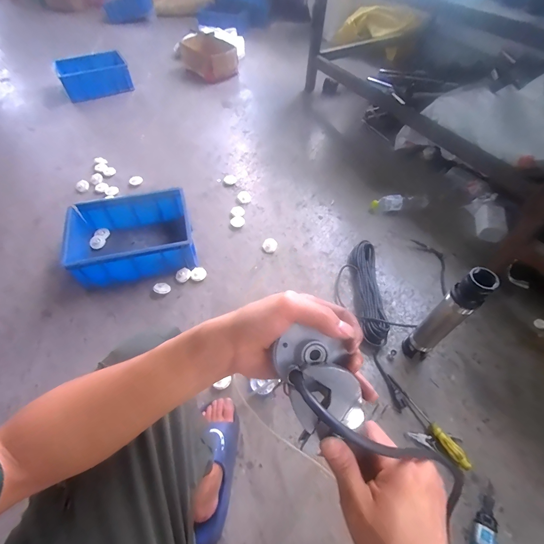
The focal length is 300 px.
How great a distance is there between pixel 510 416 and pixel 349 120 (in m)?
1.982

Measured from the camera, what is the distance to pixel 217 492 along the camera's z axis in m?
0.646

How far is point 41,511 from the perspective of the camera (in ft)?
1.047

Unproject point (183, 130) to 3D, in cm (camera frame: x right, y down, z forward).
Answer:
(-49.9, -80.3, 168.2)

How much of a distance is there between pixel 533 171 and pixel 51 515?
1.678m

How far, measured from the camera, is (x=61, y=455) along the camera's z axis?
286 mm

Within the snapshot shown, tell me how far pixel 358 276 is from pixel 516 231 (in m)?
0.526

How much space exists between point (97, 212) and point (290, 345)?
1154 millimetres

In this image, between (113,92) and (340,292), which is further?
(113,92)

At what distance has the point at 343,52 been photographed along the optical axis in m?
2.186

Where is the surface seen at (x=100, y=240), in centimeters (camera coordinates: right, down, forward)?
(-67.6, -12.3, 116.8)

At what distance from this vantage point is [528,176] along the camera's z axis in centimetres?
120.8

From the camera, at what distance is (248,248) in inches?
46.06

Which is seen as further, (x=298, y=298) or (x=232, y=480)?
(x=232, y=480)

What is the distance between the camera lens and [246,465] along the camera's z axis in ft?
2.435

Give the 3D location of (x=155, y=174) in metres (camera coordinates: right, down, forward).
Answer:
(-0.580, -0.482, 1.473)

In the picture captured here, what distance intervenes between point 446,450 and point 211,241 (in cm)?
99.2

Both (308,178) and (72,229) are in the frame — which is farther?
(308,178)

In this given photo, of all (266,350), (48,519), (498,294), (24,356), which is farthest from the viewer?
(498,294)

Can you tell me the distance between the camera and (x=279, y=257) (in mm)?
1147

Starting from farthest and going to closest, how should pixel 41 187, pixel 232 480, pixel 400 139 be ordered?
pixel 400 139 > pixel 41 187 > pixel 232 480

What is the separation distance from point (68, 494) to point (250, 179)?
4.450ft

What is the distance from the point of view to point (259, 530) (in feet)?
2.173
